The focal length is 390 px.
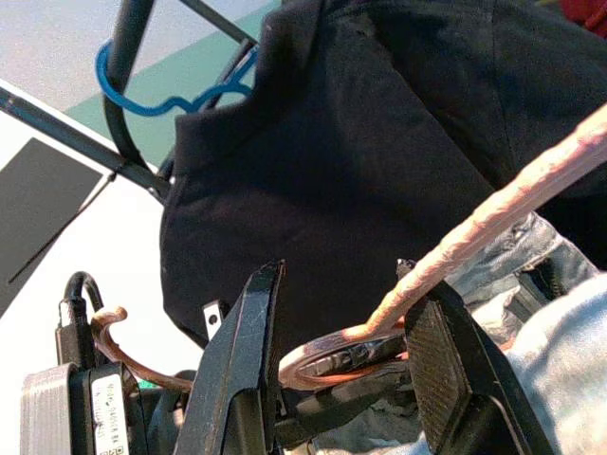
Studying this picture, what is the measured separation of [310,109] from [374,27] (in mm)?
71

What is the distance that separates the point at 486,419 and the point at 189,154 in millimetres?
278

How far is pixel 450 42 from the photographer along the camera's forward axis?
0.27 metres

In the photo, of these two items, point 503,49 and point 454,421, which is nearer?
point 454,421

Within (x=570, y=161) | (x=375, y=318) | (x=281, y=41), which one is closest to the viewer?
(x=570, y=161)

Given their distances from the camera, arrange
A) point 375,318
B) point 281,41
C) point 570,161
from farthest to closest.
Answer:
point 281,41 → point 375,318 → point 570,161

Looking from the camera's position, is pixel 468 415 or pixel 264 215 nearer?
pixel 468 415

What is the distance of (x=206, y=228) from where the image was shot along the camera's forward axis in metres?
0.32

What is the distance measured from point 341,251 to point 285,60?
0.16 m

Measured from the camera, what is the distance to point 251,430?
62mm

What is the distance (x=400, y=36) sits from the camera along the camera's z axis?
0.886 feet

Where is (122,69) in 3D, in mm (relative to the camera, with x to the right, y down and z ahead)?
(-135, -113, 284)

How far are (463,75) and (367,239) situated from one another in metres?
0.14

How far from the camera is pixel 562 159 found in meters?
0.06

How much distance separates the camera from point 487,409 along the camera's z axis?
0.214ft

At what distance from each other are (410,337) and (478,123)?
25.2cm

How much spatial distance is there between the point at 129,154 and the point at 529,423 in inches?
14.54

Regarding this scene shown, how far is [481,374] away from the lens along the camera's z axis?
0.225 ft

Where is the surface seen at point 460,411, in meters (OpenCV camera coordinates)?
(0.028, 0.034, 0.069)

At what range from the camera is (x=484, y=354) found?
0.237 feet

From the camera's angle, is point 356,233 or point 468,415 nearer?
point 468,415

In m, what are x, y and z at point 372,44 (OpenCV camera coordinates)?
(0.047, -0.124, 0.268)

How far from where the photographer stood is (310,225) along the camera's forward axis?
1.066ft
